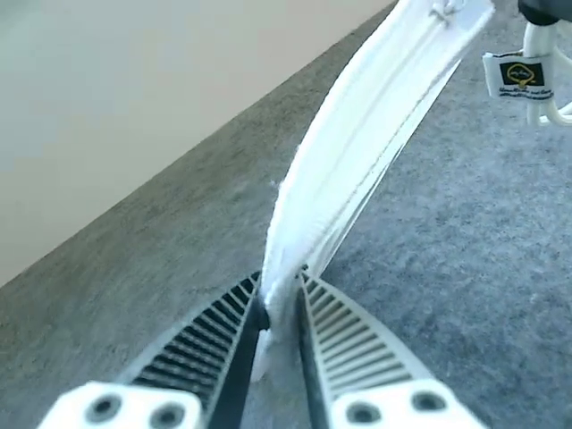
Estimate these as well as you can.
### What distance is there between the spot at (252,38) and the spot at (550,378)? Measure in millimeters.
413

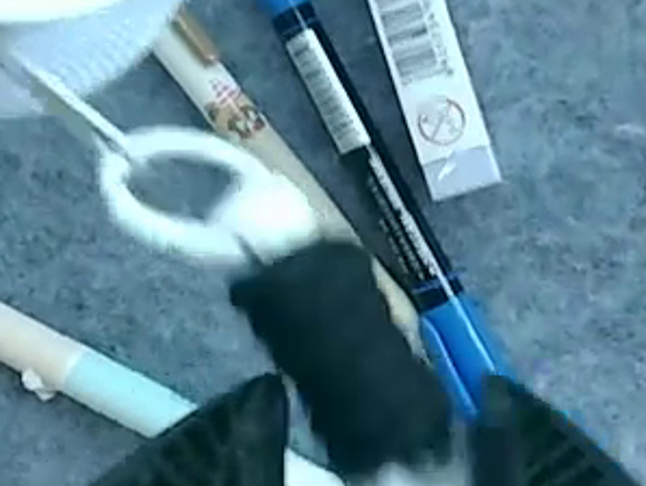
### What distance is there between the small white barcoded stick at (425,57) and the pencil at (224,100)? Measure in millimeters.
47

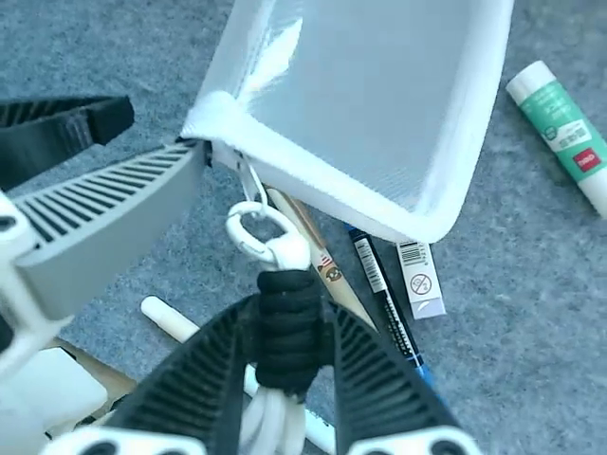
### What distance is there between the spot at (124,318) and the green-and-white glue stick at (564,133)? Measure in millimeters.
257

